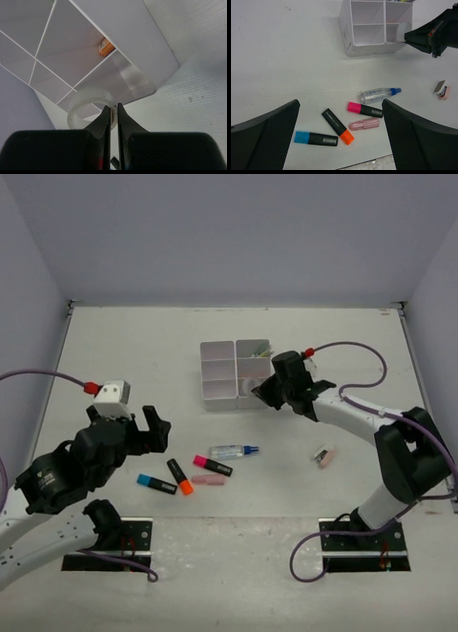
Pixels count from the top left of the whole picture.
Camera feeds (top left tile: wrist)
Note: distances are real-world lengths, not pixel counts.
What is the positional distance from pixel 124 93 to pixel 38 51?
0.423ft

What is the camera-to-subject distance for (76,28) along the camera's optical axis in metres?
0.14

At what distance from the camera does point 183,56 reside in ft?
0.54

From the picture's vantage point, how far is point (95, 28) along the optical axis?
166mm

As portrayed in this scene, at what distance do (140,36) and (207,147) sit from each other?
0.12 meters

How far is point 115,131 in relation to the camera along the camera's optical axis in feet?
1.06

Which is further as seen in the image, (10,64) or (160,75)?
(10,64)

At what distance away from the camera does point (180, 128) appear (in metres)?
0.20

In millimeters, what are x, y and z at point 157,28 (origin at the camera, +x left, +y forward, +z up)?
(-48, 164, 69)

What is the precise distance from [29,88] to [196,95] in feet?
2.38

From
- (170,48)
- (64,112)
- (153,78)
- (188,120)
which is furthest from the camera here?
(64,112)

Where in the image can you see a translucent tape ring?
(83,102)

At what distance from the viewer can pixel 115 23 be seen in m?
0.11

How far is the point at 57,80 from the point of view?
0.850 feet

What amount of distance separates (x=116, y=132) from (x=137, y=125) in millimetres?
248

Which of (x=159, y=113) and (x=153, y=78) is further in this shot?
(x=159, y=113)

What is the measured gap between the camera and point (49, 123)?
26.90 inches

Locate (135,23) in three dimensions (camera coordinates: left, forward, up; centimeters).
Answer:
(-1.9, 13.4, 6.1)
